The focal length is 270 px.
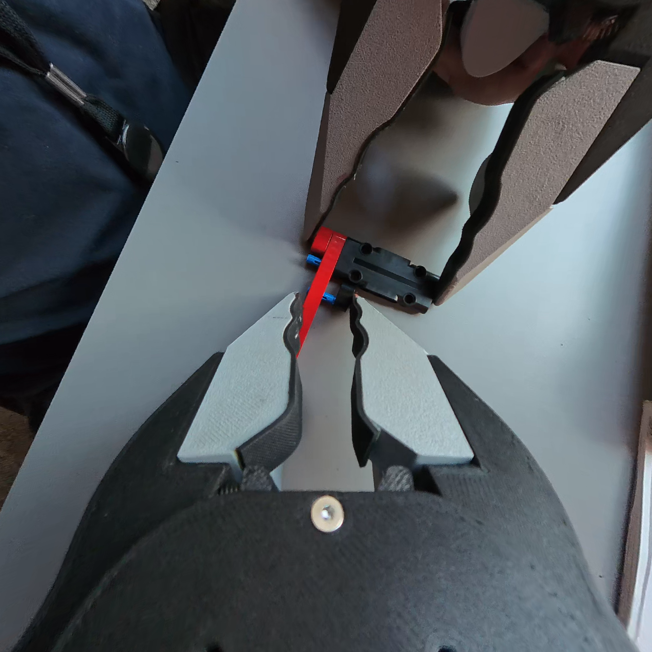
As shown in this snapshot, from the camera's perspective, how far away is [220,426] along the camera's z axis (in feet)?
0.229

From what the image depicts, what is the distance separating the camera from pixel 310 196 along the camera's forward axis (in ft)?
0.434

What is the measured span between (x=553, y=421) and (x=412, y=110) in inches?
7.88

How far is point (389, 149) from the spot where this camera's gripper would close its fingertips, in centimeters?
9.7

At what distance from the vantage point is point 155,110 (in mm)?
181

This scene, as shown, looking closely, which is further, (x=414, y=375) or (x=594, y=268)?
(x=594, y=268)

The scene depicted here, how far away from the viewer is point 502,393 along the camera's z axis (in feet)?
0.517

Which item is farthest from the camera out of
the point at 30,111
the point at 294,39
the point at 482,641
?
the point at 294,39

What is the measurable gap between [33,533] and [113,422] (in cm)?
6.5

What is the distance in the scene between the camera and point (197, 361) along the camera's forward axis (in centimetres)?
14.8

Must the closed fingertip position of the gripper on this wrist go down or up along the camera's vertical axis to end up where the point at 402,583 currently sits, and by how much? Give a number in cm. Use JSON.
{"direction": "down", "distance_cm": 5.3}

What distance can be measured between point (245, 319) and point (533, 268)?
0.561ft

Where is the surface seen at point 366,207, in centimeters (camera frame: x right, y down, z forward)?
(2.3, -6.9, 15.8)

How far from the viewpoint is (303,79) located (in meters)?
0.159

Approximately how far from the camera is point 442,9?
0.279 ft

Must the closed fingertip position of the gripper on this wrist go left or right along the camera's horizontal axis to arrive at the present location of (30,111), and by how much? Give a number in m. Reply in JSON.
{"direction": "left", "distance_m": 0.135}

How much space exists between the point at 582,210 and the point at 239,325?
21.5 cm

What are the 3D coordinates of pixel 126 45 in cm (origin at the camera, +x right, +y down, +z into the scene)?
(-11.5, -16.2, 15.8)

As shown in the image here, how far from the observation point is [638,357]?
16.3 cm

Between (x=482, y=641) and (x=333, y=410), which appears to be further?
(x=333, y=410)

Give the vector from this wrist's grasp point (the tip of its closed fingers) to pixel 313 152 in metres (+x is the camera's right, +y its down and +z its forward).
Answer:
(-0.007, -0.086, 0.005)

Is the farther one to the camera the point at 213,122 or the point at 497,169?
the point at 213,122

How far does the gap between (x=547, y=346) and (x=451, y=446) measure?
138mm

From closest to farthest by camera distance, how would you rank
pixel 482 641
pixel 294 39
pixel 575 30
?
pixel 482 641
pixel 575 30
pixel 294 39

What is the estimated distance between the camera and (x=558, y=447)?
158 mm

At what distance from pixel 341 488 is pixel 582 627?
0.123 meters

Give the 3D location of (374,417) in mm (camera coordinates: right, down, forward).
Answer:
(13, 24, 72)
